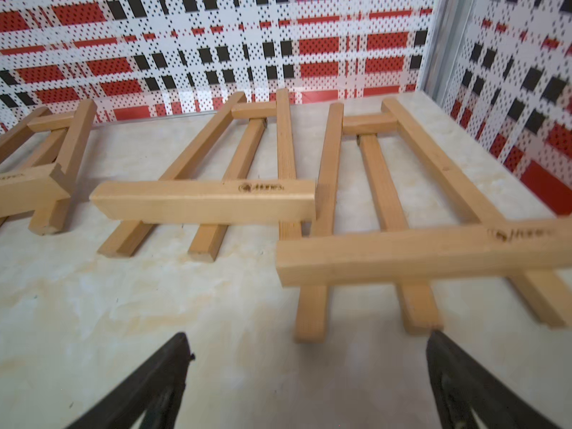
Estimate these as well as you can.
**What is the true 3D distance from pixel (x=149, y=315) to pixel (x=181, y=353)? In millimeters, please.**
112 millimetres

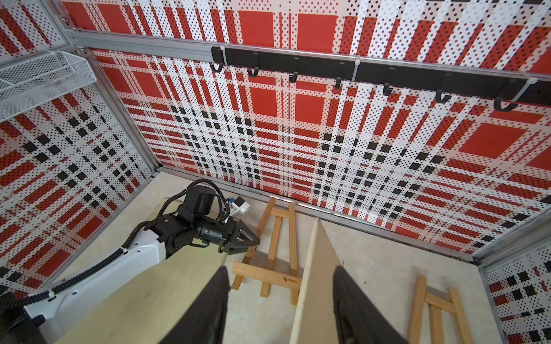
**What is the true 3D distance from pixel (x=181, y=208) to pixel (x=371, y=187)? In millimeters, please.**
534 millimetres

